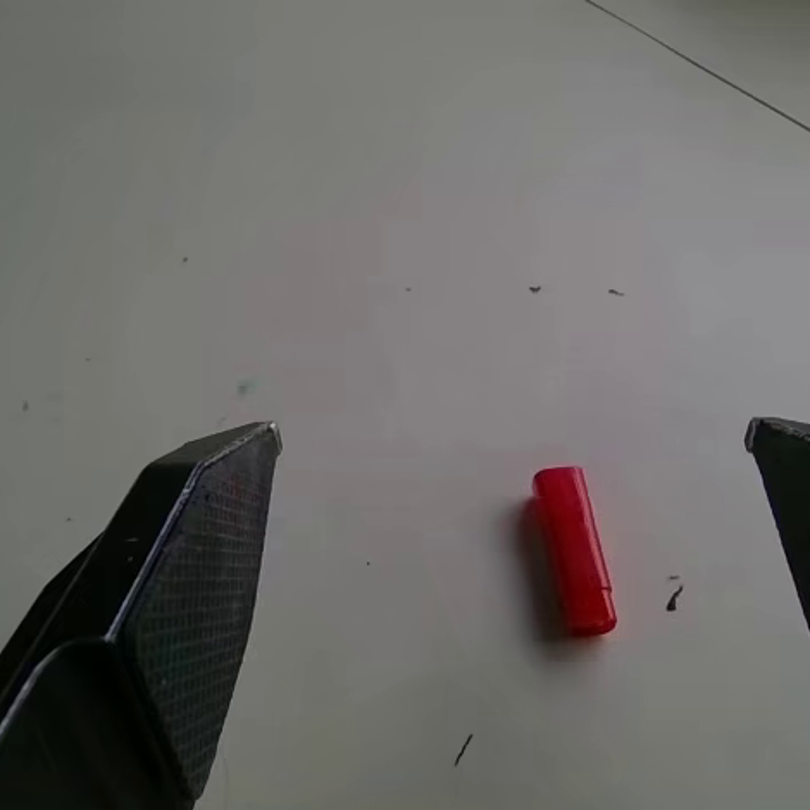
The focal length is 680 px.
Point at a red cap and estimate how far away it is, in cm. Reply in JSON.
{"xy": [566, 516], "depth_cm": 13.7}
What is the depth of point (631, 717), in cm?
11.5
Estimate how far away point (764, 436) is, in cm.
9.7
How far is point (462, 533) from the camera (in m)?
0.140
